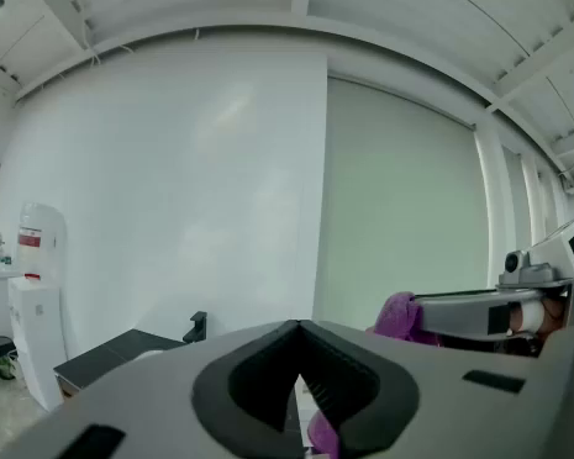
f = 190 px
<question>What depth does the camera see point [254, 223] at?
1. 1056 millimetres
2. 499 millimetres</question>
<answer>2. 499 millimetres</answer>
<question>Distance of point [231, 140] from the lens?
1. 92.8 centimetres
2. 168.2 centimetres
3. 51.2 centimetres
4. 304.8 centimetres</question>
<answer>3. 51.2 centimetres</answer>
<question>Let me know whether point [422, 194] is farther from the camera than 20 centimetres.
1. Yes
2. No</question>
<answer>1. Yes</answer>
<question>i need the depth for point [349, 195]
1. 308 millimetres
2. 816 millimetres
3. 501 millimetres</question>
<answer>3. 501 millimetres</answer>
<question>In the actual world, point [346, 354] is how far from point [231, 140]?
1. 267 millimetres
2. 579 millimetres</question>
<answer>2. 579 millimetres</answer>
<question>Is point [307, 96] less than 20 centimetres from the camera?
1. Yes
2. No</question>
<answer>2. No</answer>
